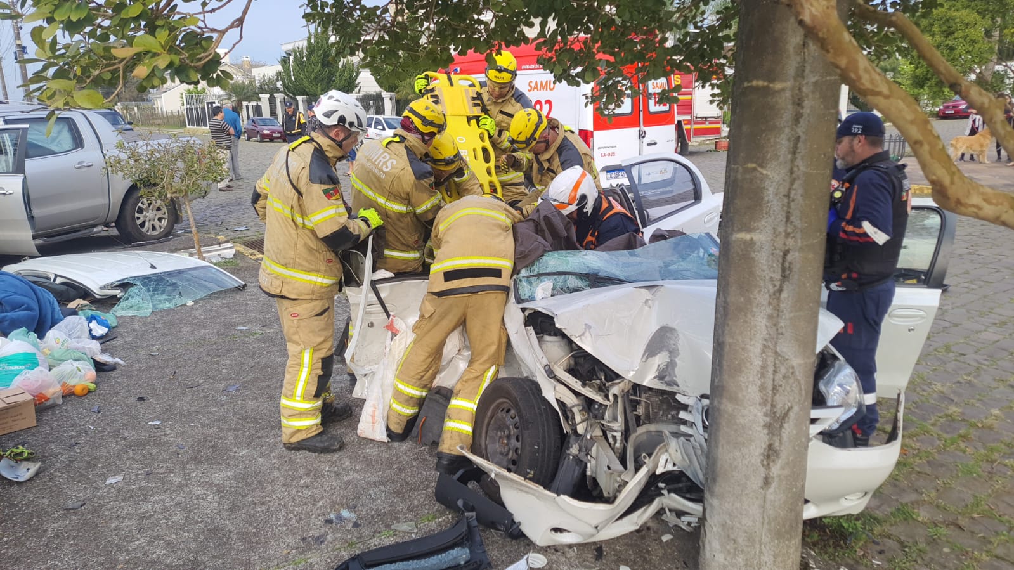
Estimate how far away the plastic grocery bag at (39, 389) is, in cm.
471.5
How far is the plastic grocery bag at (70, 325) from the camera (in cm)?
574.6
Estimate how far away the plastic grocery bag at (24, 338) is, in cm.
516.8
